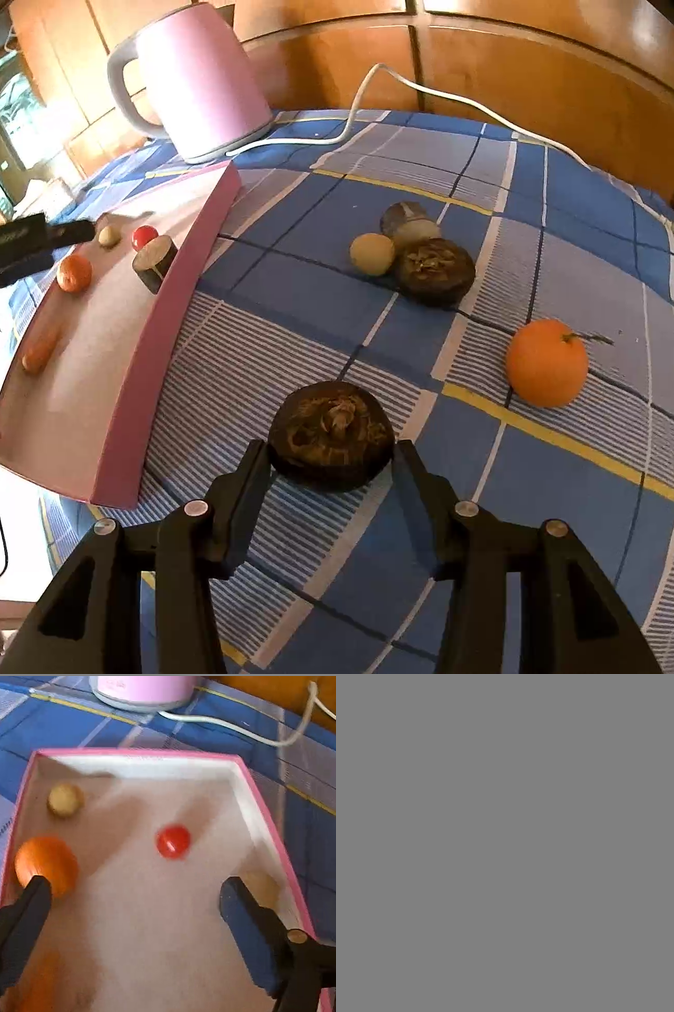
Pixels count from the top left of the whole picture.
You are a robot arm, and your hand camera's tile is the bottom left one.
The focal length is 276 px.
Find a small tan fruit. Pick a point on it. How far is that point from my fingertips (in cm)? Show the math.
Where the fingertips would meet: at (134, 876), depth ≈ 13.1 cm
Small tan fruit: at (64, 800), depth ≈ 19.8 cm
Forward = object depth - fingertip depth = 19.8 - 13.1 = 6.7 cm
Right of the fingertips ≈ -5.2 cm
Down from the fingertips ≈ -3.7 cm
Total distance = √(forward² + right² + down²) = √(6.7² + (-5.2)² + (-3.7)²) = 9.3 cm
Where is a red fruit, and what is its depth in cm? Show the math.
Pixel: (173, 842)
Edge pixels: (155, 841), (191, 841)
Apparent size = 191 - 155 = 36 px
Actual size ≈ 2.5 cm
Distance = focal length × actual size / apparent size = 276 × 2.5 / 36 = 19.2 cm
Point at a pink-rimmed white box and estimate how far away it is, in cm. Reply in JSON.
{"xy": [267, 824], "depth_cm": 19.5}
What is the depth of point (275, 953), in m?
0.06
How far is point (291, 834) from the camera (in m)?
0.23
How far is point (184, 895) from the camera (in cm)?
17.9
